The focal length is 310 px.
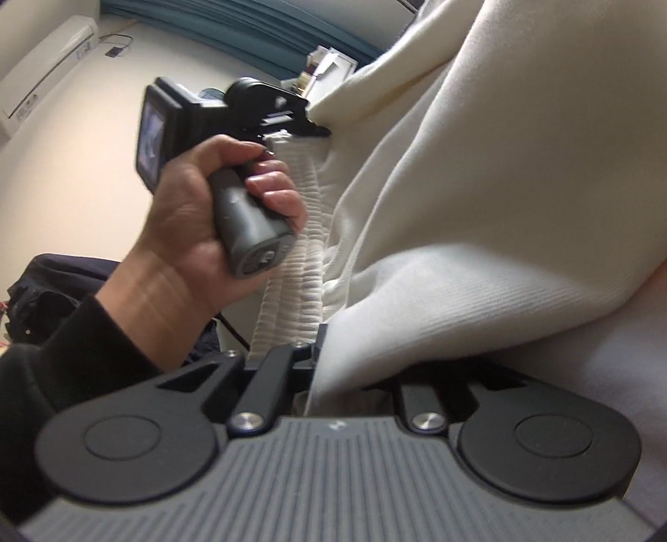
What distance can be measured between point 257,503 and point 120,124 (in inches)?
74.77

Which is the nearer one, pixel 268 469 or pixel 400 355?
pixel 268 469

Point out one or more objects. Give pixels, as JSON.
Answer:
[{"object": "ribbed hem", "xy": [300, 259]}, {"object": "cream white garment", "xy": [480, 175]}]

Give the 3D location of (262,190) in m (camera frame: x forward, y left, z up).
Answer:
(0.195, 0.050, 0.051)

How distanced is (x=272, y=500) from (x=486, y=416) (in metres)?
0.05

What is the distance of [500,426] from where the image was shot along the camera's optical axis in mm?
52

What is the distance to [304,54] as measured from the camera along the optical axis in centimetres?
148.6

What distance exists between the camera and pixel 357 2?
1197 mm

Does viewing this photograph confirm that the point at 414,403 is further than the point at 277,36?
No

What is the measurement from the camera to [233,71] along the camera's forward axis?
1.64 m

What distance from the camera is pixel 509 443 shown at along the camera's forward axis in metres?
0.05

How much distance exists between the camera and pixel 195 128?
0.20 metres

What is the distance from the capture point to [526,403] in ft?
0.19

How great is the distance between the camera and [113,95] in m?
1.24

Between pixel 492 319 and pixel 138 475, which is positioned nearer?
pixel 138 475

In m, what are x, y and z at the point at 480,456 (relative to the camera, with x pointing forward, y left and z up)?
(0.045, -0.026, -0.035)

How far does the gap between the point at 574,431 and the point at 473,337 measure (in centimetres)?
3.8
